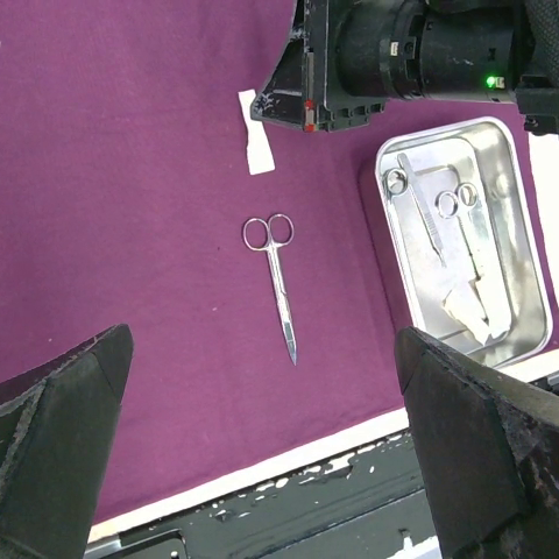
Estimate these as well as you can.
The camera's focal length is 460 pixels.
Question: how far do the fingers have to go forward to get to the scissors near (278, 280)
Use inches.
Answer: 7.4 inches

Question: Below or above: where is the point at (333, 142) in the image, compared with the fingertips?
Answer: above

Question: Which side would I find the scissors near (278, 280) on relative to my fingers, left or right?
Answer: right

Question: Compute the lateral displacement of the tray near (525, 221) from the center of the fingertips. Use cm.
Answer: 26.3 centimeters right

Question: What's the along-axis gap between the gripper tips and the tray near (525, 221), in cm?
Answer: 25.9 centimeters

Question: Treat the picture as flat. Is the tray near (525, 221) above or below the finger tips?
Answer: above

